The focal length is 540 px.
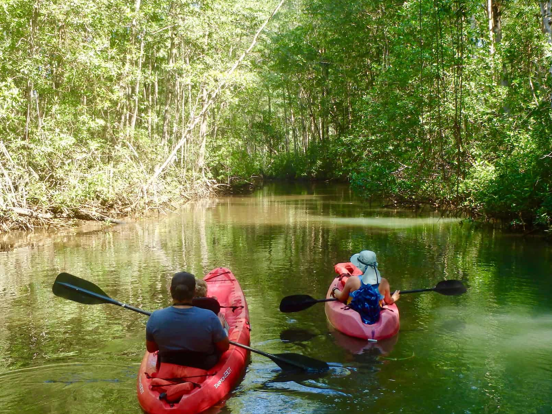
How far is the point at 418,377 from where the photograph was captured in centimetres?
523

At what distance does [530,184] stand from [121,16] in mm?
12138

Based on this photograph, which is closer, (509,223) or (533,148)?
(533,148)

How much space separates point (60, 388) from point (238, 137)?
3037cm

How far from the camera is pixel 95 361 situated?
5.63 meters

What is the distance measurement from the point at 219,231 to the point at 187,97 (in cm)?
1488

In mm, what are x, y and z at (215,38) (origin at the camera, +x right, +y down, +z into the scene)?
(-2472, -6838, 21808)

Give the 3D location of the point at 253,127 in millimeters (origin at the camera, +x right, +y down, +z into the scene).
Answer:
(-1856, -6487, 43999)

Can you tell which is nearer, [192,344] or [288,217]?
[192,344]

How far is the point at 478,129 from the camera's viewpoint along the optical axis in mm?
13897

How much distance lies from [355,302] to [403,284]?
259 centimetres

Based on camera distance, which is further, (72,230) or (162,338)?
(72,230)

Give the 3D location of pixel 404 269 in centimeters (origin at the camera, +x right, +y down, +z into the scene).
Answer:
(234, 112, 977)

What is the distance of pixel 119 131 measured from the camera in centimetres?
1856

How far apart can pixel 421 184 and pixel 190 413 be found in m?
13.2

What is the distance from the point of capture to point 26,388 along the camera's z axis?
500 centimetres

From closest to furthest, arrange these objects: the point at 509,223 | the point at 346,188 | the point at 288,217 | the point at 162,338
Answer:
the point at 162,338
the point at 509,223
the point at 288,217
the point at 346,188

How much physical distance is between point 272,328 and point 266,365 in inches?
43.9

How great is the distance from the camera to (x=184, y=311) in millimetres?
4308

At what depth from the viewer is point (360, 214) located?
60.0 feet

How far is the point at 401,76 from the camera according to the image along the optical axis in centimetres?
1664

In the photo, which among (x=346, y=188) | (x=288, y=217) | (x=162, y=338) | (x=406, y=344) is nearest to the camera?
(x=162, y=338)

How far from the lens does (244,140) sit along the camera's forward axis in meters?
39.5
